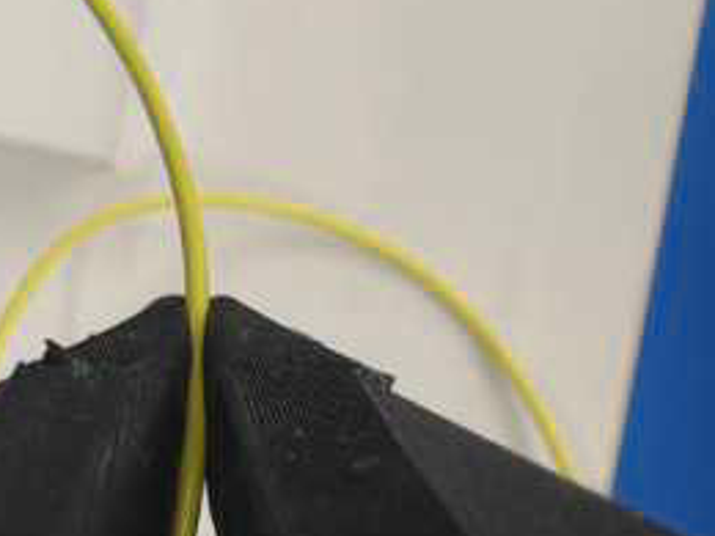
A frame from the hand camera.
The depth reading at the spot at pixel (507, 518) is 3.6 inches.
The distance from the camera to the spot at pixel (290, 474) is 4.0 inches.
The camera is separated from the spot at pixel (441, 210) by 11.2 inches.
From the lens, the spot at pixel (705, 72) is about 11.7 inches away.
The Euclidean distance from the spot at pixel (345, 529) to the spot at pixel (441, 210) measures 7.8 inches.
